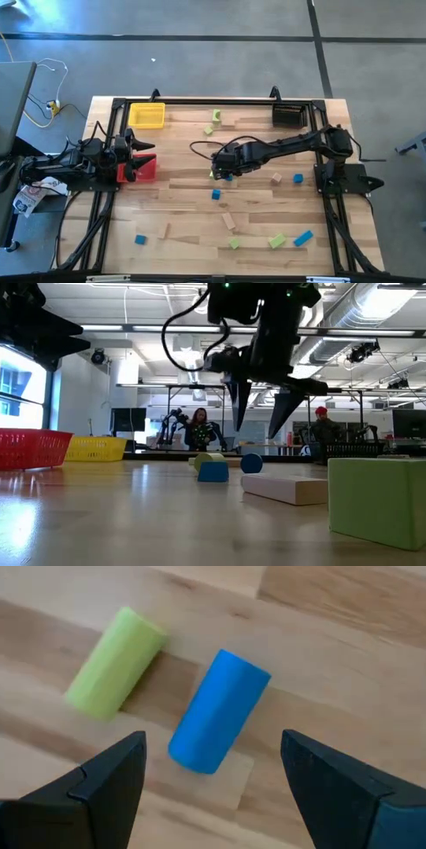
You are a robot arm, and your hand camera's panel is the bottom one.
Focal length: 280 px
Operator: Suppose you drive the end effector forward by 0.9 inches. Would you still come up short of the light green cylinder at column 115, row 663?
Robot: yep
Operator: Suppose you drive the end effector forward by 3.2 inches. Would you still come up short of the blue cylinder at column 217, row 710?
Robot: nope
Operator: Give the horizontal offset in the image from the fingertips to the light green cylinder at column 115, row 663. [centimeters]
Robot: 5.0 centimeters to the left
